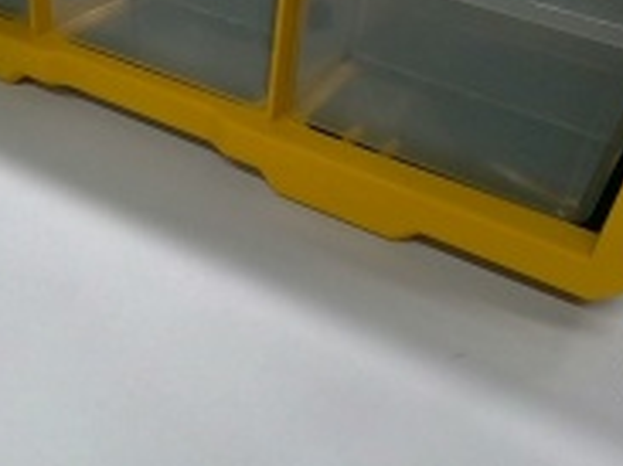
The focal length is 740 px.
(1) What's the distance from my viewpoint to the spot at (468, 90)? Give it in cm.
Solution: 24.4
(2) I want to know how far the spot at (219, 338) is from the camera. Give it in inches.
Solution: 8.7
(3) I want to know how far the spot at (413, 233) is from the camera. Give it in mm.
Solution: 260
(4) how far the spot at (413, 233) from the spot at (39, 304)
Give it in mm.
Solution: 126
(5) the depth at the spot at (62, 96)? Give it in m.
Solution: 0.318
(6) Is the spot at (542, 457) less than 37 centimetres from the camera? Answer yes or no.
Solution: yes
